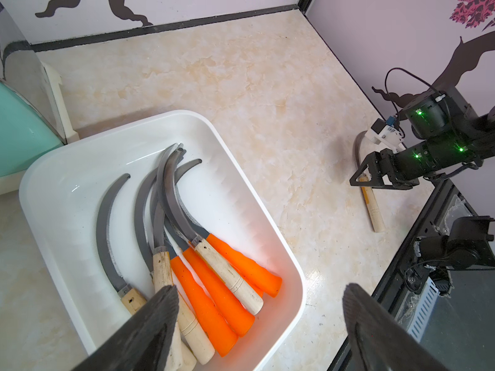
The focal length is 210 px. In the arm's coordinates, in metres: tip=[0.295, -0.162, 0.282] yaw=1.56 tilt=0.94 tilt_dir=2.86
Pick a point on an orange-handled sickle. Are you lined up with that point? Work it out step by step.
Orange-handled sickle: at (222, 336)
Going straight down, the gripper lands at: (202, 284)
Offset right in the picture ≈ 0.032 m
Offset up in the picture ≈ -0.063 m
Picture right, in the arm's axes = (cos(yaw), sin(yaw)) = (cos(1.56), sin(1.56)) = (0.011, 1.000)
Picture up, in the arm's axes = (-sin(yaw), cos(yaw)) = (-1.000, 0.011)
Move = offset right × picture right + offset up × picture up = 0.032 × (0.011, 1.000) + (-0.063) × (-1.000, 0.011) = (0.063, 0.031) m
Goal = tip + move = (0.295, -0.162) + (0.063, 0.031) = (0.358, -0.131) m
Distance to move = √(0.063² + 0.031²) = 0.070 m
Lined up (within 0.02 m)? 0.070 ≥ 0.02, so no
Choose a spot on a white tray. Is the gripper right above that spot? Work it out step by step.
White tray: at (66, 182)
Going straight down, the gripper lands at: (202, 284)
Offset right in the picture ≈ -0.194 m
Offset up in the picture ≈ 0.120 m
Picture right, in the arm's axes = (cos(yaw), sin(yaw)) = (cos(1.56), sin(1.56)) = (0.011, 1.000)
Picture up, in the arm's axes = (-sin(yaw), cos(yaw)) = (-1.000, 0.011)
Move = offset right × picture right + offset up × picture up = -0.194 × (0.011, 1.000) + 0.120 × (-1.000, 0.011) = (-0.122, -0.193) m
Goal = tip + move = (0.295, -0.162) + (-0.122, -0.193) = (0.173, -0.355) m
Distance to move = √((-0.122)² + (-0.193)²) = 0.228 m
Lined up (within 0.02 m)? 0.228 ≥ 0.02, so no
